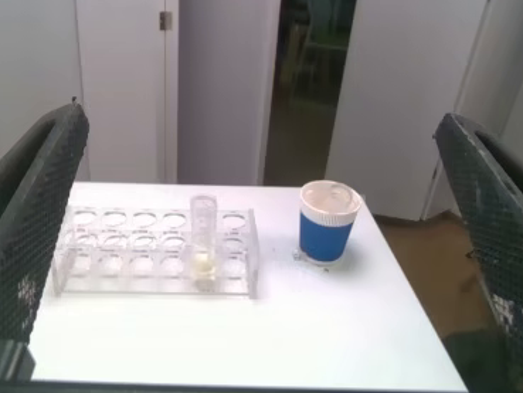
### how wide the blue-banded white cup at pixel (x=329, y=200) is in m? Tell me briefly.
It's about 0.064 m across.

### The blue-banded white cup at pixel (x=329, y=200) length in m? Tell me briefly.
It comes to about 0.102 m.

